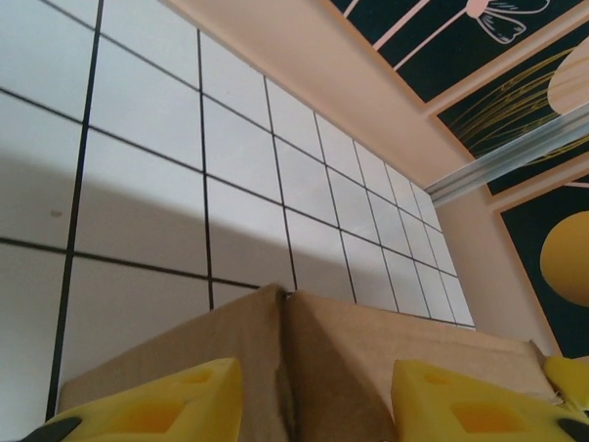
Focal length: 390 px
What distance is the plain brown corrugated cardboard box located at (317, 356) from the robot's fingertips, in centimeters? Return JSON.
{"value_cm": 1.0}
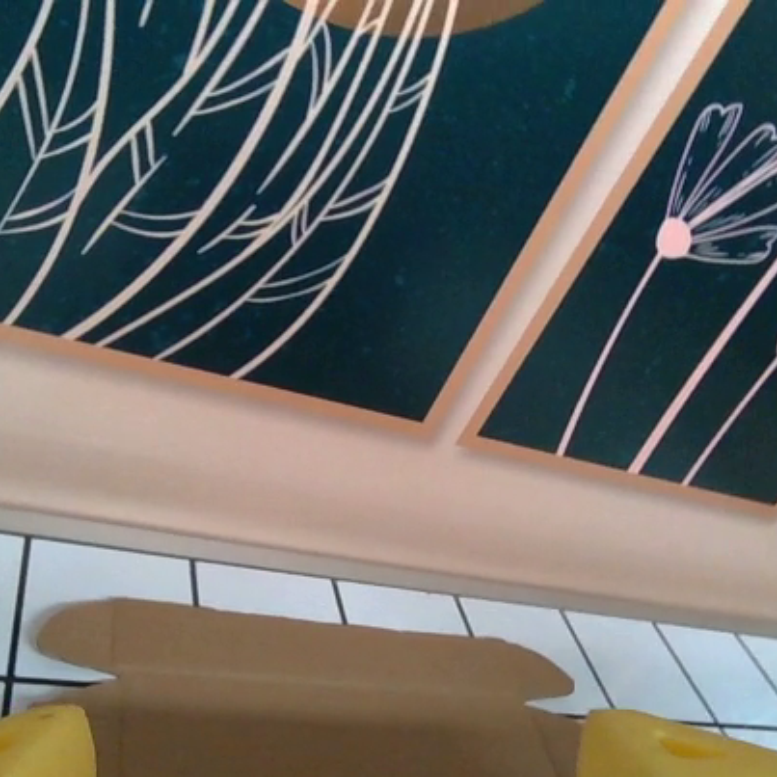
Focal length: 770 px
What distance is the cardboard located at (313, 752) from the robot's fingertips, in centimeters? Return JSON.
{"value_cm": 33.9}
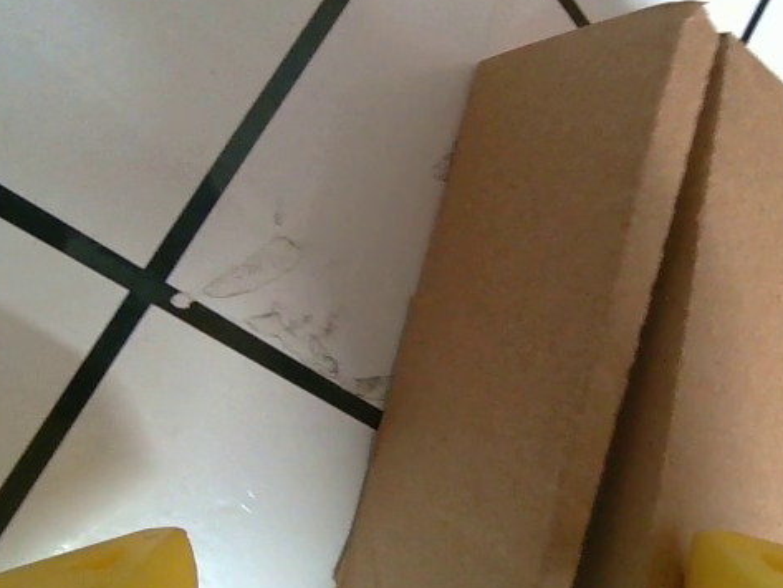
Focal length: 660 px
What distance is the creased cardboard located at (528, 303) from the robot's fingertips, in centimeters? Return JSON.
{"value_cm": 4.1}
